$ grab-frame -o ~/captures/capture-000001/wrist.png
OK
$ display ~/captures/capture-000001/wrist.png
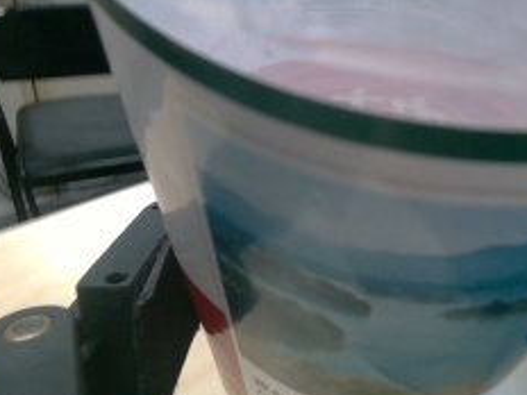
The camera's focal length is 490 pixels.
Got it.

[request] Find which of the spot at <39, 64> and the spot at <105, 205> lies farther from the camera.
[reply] The spot at <39, 64> is further.
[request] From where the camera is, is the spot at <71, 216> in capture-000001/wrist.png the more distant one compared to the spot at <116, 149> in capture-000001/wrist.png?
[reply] No.
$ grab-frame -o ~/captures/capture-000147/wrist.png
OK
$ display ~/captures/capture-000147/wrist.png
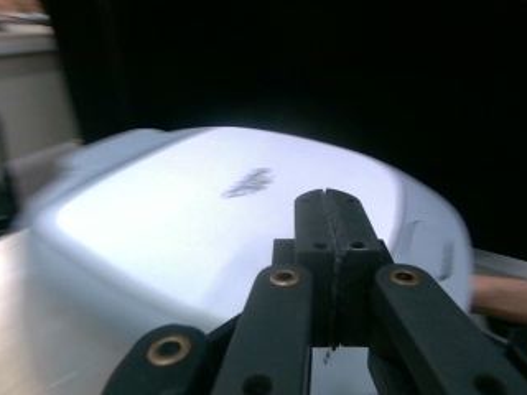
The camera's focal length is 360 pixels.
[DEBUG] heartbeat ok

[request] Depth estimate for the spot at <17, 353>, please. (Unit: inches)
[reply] That's 15.0 inches.
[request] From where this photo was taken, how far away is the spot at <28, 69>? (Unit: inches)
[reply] The spot at <28, 69> sits about 55.6 inches away.
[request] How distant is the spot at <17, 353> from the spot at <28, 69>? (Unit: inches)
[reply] 54.2 inches or so.
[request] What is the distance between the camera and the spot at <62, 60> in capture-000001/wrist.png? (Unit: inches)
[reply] 38.2 inches or so.
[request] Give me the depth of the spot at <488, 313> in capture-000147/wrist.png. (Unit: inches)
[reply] Roughly 14.6 inches.
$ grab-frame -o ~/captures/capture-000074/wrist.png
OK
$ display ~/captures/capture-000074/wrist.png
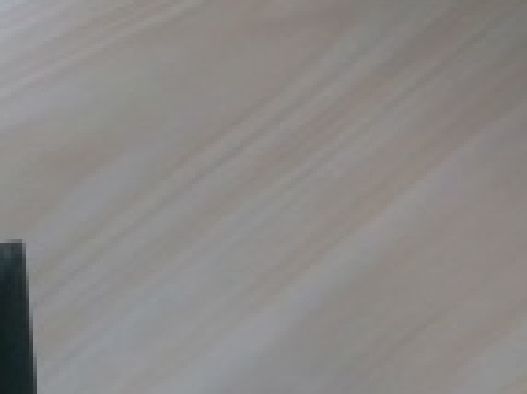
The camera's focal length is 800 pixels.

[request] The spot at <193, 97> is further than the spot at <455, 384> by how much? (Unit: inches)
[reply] 1.4 inches.
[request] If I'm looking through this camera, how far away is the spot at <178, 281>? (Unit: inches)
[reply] Around 6.2 inches.
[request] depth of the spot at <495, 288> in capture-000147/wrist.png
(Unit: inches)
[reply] Somewhere near 14.5 inches.
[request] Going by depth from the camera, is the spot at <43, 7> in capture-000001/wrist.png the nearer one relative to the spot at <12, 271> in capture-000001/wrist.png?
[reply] No.
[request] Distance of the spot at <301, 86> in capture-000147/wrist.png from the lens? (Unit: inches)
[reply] Approximately 42.8 inches.
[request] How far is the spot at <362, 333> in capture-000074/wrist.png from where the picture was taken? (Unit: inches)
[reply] Its depth is about 6.1 inches.
